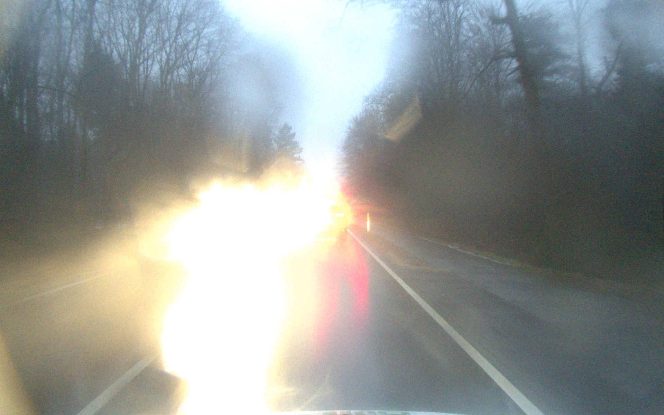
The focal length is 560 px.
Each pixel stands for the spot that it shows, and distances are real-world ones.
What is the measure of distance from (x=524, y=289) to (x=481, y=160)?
66.9 ft

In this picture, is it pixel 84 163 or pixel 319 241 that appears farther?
pixel 84 163

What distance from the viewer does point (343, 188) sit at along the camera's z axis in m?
21.5

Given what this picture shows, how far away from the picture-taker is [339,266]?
21415mm

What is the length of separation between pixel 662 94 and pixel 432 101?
14.5 metres

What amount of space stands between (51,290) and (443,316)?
744 cm

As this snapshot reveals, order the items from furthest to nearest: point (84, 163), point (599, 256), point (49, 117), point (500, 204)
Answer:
point (84, 163)
point (500, 204)
point (49, 117)
point (599, 256)

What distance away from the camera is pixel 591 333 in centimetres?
699

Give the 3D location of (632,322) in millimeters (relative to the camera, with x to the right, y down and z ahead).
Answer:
(4146, 1580, 7859)

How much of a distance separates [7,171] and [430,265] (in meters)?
14.9

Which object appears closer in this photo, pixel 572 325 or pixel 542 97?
pixel 572 325

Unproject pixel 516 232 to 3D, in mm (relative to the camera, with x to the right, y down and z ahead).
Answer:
(9475, 1446, 29584)

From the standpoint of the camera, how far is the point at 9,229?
18767 mm

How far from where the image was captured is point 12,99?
84.2 ft

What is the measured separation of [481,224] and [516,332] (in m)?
23.5

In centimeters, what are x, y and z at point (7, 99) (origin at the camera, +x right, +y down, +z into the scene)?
(-1511, -459, 2559)

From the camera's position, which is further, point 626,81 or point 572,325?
point 626,81

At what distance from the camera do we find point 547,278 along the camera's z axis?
1315 cm

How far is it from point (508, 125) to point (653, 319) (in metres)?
28.9

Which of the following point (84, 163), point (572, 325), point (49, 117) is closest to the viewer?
point (572, 325)

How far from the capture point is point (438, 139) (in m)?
43.0

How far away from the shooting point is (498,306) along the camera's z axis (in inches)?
347

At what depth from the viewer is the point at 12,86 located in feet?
84.3
